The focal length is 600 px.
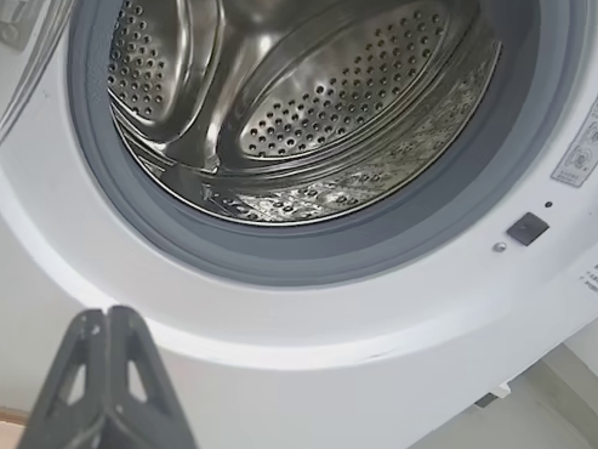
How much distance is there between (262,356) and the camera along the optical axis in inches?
21.69

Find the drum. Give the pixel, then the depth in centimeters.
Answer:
[303, 77], 81.7 centimeters

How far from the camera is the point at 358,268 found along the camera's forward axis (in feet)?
1.736

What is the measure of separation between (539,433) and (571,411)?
0.272 metres

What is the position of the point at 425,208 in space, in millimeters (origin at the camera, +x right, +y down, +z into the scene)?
(93, -11, 517)

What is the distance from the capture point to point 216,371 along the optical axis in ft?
1.789

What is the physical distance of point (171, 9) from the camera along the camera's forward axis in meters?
0.758

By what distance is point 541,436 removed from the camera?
4.928 ft

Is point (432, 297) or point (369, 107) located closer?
point (432, 297)

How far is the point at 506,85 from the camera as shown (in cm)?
48.0

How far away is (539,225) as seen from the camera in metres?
0.524

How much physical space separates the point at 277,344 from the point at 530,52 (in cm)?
28.9

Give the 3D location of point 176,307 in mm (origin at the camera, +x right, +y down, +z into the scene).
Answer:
(-106, 73, 523)

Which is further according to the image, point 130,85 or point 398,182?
point 130,85

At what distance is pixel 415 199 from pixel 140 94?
43.5cm

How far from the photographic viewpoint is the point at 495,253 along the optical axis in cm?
53.3

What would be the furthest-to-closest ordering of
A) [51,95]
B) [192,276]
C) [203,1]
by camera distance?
[203,1], [192,276], [51,95]

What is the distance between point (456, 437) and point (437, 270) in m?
0.835
